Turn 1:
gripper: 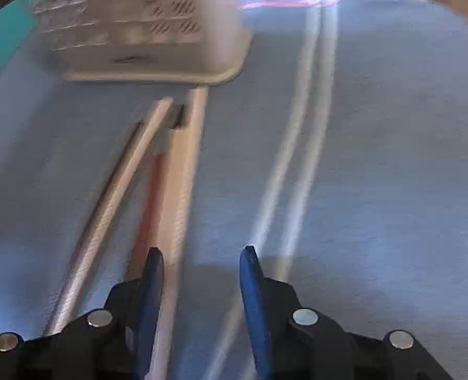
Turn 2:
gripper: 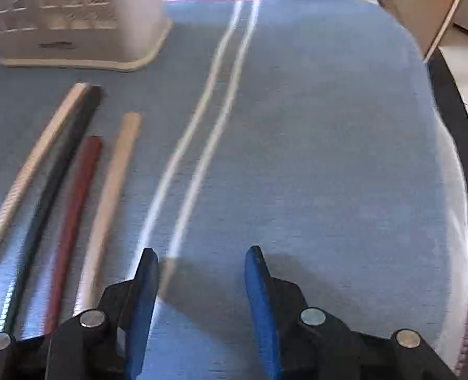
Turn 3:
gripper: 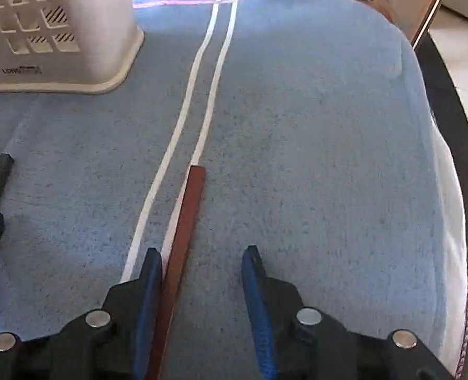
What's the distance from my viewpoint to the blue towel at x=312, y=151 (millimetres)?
152 millimetres
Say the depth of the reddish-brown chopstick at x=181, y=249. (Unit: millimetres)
128 millimetres
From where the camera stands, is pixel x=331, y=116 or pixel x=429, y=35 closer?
pixel x=331, y=116
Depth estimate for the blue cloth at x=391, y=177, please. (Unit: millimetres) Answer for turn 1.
142 millimetres
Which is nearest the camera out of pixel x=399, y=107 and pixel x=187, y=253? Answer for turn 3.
pixel x=187, y=253
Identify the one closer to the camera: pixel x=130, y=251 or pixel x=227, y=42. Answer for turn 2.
pixel x=130, y=251
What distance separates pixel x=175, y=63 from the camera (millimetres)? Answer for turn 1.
182 millimetres
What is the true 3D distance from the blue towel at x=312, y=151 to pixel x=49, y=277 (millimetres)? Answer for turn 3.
133 millimetres
